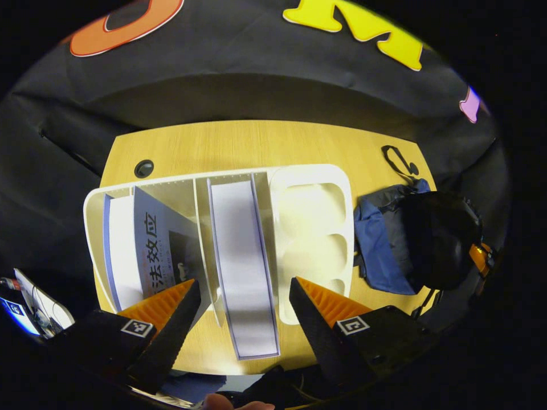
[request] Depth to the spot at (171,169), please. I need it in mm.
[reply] 355 mm.
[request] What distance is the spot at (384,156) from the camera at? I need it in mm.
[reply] 483 mm.
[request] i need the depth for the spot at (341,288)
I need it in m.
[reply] 0.207 m.
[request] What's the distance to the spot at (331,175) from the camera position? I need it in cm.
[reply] 20.6 cm.
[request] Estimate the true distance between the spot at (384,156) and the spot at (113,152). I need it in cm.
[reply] 80.6 cm.
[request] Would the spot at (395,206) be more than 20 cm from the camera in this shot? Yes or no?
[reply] Yes.
